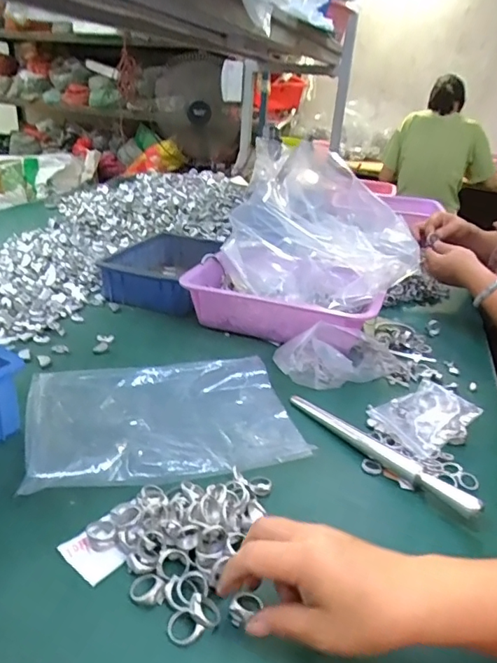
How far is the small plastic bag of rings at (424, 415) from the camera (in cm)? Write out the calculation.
Opposite edges: (366, 410), (482, 413)
True size ≈ 13.6 cm
Size in the image = √((482 − 366)² + (413 − 410)²) = 116 px
Focal length ≈ 480 px
Depth = focal length × true size ÷ size in the image = 480 × 13.6 ÷ 116 = 56.3 cm
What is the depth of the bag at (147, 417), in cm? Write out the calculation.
Opposite edges: (24, 466), (308, 443)
True size ≈ 32.9 cm
Size in the image = √((308 − 24)² + (466 − 443)²) = 285 px
Depth = focal length × true size ÷ size in the image = 480 × 32.9 ÷ 285 = 55.4 cm
